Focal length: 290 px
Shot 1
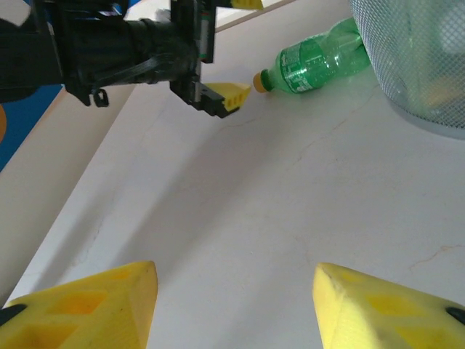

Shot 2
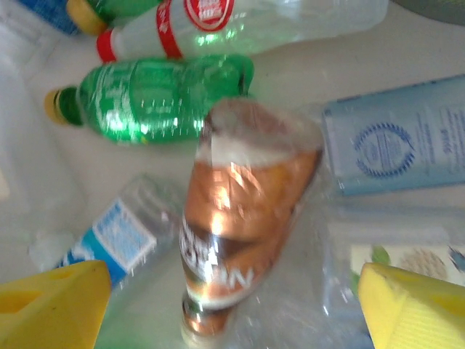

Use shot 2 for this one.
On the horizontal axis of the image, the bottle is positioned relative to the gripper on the left.
